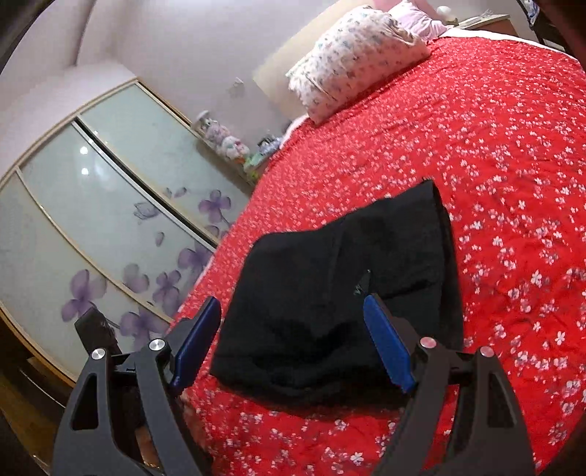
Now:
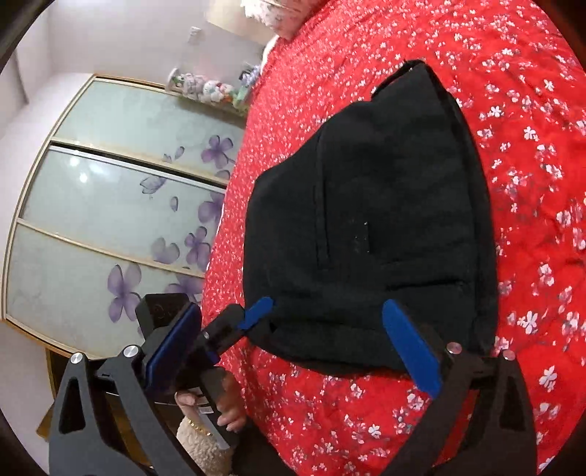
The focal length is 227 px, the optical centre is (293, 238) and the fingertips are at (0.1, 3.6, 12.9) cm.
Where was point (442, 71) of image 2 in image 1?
[445, 190]
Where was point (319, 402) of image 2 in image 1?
[298, 438]
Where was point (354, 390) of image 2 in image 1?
[338, 424]
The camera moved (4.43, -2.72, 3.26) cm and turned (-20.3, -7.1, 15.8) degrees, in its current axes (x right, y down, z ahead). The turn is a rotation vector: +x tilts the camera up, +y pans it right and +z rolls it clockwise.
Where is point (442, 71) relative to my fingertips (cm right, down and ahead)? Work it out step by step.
In image 1: (445, 190)
Lens distortion: too large to triangulate
Depth ≈ 13.4 cm
Right of the camera ≈ 14.2 cm
Down from the camera ≈ -15.9 cm
Offset = (right, down, depth) - fingertips = (14.2, -15.9, 13.4) - (0.1, 3.6, 12.9) = (14.1, -19.5, 0.5) cm
Between the fingers? no
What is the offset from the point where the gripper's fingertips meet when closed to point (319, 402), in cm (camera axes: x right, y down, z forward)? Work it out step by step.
In image 1: (298, 438)
Lens distortion: too large to triangulate
Depth ≈ 16.2 cm
Right of the camera ≈ 2.3 cm
Down from the camera ≈ 14.6 cm
Offset = (right, down, depth) - fingertips = (2.3, 14.6, 16.2) - (0.1, 3.6, 12.9) = (2.2, 11.0, 3.3) cm
Between the fingers? no
